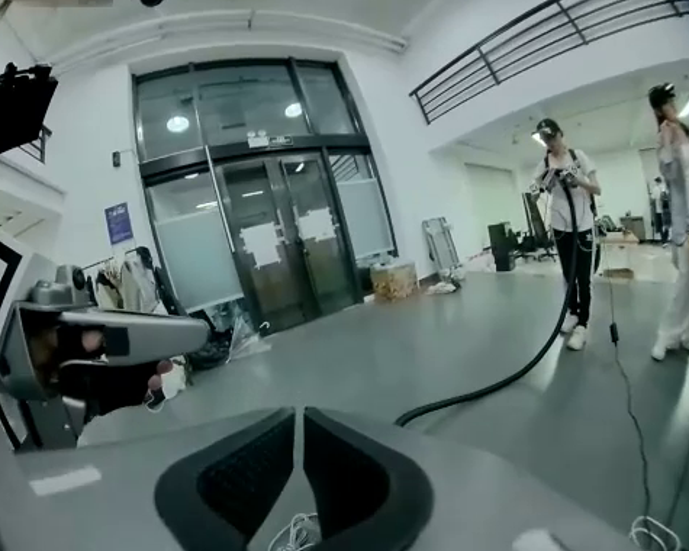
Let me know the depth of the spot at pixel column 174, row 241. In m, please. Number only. 2.212
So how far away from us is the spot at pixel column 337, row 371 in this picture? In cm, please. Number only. 164.6
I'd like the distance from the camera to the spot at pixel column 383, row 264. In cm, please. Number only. 336.4
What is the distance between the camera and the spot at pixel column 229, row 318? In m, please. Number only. 2.568
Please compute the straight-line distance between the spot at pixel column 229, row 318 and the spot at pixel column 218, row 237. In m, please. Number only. 1.079
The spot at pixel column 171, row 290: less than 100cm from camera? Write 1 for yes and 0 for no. 0
